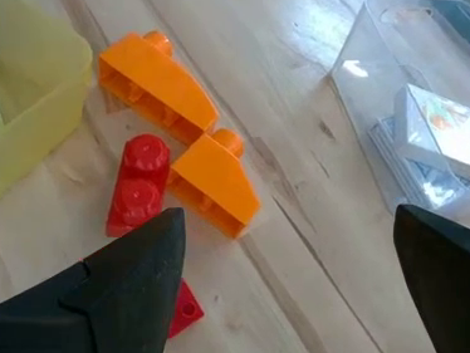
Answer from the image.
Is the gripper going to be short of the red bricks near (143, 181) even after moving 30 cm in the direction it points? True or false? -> false
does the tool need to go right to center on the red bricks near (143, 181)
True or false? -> false
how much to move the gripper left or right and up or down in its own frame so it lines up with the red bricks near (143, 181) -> left by 8.2 cm, down by 4.5 cm
